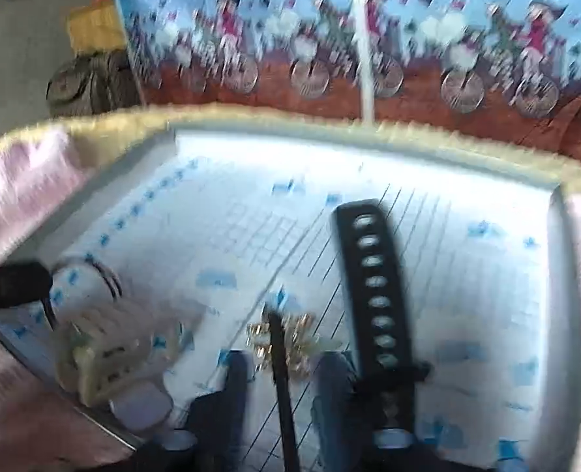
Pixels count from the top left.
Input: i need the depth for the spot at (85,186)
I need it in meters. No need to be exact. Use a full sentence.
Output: Relative to the camera, the spot at (85,186) sits at a depth of 0.31 m.
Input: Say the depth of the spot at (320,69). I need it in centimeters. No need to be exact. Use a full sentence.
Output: Relative to the camera, the spot at (320,69) sits at a depth of 91 cm.
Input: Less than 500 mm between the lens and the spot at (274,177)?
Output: yes
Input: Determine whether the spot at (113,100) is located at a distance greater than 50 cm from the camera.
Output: yes
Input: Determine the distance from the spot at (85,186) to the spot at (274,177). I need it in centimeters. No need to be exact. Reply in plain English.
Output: Straight-line distance, the spot at (85,186) to the spot at (274,177): 16 cm.
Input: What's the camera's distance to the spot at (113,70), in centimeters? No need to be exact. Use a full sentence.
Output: The distance between the lens and the spot at (113,70) is 118 cm.
